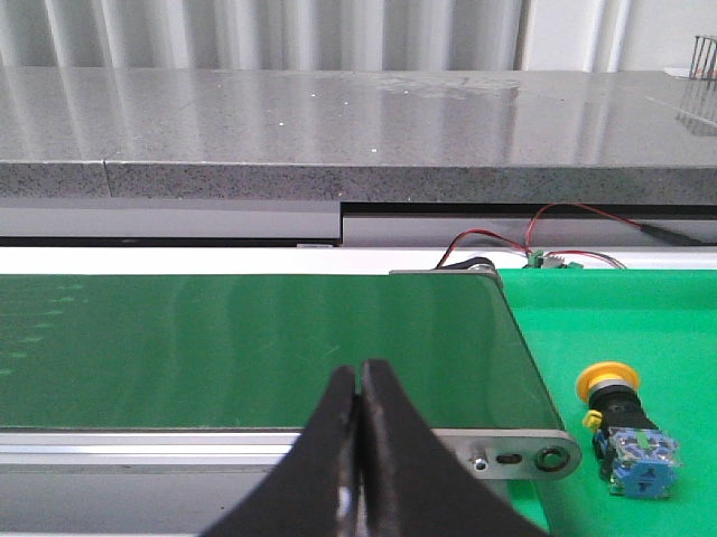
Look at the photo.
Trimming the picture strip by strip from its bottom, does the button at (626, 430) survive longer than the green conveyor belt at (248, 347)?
no
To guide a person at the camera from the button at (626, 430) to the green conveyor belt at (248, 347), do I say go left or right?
left
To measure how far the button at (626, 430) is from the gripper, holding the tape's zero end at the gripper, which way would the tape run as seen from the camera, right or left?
right
